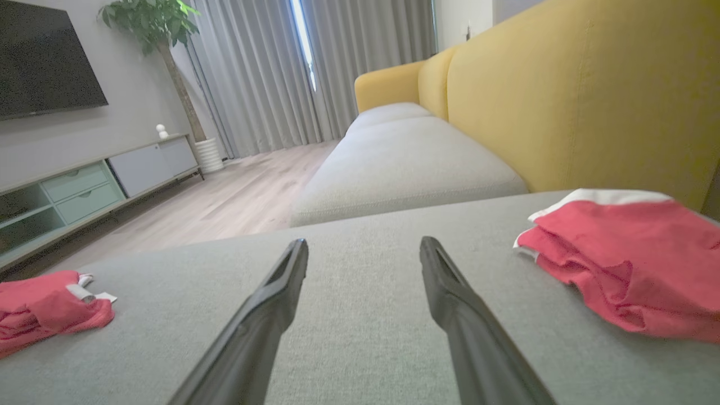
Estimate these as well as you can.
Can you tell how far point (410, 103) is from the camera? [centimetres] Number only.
238.8
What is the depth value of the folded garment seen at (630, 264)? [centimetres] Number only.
18.4
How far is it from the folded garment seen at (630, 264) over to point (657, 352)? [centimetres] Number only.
6.0
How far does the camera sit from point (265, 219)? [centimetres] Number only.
158.0
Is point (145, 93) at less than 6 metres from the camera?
Yep
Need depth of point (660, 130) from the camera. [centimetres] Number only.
44.8
